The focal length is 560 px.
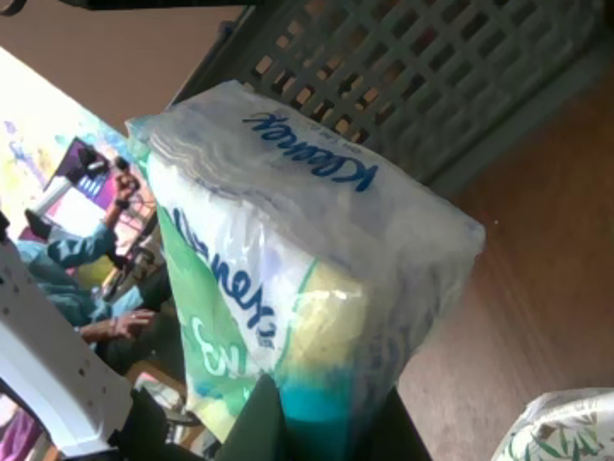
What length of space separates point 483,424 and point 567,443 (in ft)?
0.359

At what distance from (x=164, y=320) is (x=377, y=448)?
184.5cm

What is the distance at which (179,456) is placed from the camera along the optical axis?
1.743 feet

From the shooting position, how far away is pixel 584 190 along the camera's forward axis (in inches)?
16.39

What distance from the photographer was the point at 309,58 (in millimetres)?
476

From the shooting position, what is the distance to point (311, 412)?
0.073m

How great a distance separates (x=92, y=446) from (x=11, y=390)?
83 millimetres

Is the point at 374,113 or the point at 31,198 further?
the point at 31,198

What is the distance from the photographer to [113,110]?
0.977 m

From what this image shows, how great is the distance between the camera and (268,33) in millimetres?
458

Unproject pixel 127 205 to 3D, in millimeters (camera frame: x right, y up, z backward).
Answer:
(-819, 116, -2536)

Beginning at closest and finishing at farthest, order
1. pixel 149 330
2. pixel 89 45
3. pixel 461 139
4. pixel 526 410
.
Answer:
pixel 526 410
pixel 461 139
pixel 89 45
pixel 149 330

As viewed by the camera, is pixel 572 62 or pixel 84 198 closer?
pixel 572 62

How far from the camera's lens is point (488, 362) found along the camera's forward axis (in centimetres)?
39.6

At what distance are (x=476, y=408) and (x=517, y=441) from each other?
0.349 ft

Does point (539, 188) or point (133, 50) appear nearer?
point (539, 188)

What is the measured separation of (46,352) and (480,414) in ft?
1.064

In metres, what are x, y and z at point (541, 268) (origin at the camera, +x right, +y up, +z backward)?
(0.174, -0.028, -0.407)

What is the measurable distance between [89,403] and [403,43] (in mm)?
400

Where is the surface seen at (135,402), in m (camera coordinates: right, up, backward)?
(-0.156, -0.155, -0.514)

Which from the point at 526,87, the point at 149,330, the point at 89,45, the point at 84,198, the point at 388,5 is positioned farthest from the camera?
the point at 84,198

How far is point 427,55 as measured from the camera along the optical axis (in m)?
0.472

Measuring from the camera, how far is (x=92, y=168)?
253.8 cm
